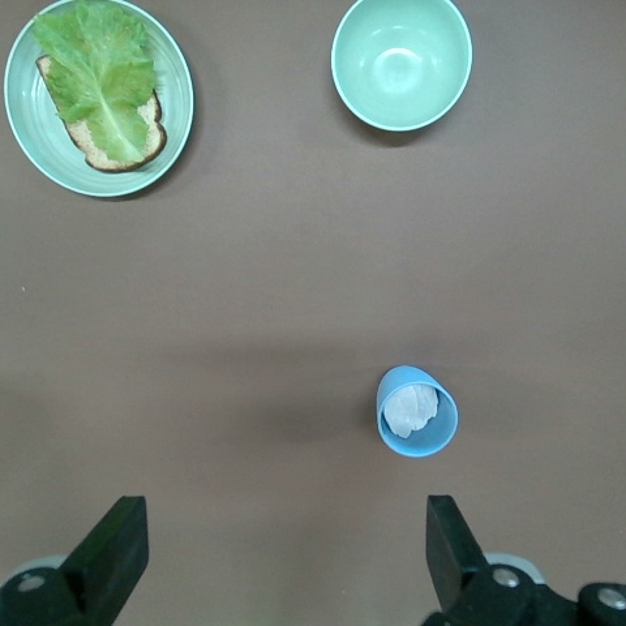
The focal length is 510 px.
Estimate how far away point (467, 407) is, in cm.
60.0
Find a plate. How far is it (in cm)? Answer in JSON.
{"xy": [38, 129], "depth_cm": 54.4}
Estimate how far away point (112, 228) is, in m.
0.574
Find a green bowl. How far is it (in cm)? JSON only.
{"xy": [401, 59], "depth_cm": 52.4}
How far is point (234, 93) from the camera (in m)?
0.545
